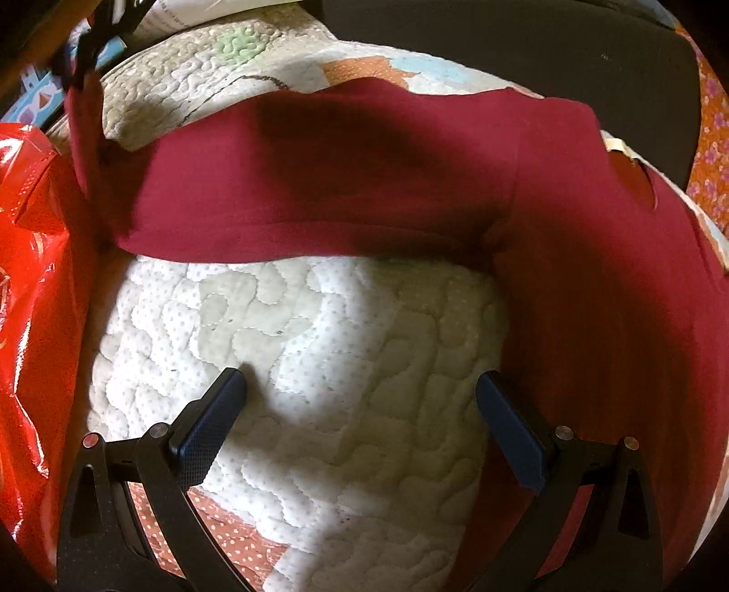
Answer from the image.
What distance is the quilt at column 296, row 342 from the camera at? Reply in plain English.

The distance from the camera to the quilt at column 296, row 342 comes out to 11.8 cm.

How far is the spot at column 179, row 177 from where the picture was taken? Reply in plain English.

The picture puts the spot at column 179, row 177 at a depth of 13.1 cm.

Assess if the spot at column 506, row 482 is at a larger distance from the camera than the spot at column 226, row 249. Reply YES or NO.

NO

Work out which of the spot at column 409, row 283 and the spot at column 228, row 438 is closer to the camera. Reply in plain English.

Between the spot at column 409, row 283 and the spot at column 228, row 438, the one more in the foreground is the spot at column 228, row 438.

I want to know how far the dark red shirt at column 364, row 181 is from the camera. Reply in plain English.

The dark red shirt at column 364, row 181 has a depth from the camera of 12.8 cm.

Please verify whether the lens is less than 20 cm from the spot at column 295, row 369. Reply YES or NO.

YES

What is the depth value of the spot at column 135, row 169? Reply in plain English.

The distance from the camera to the spot at column 135, row 169 comes out to 13.3 cm.

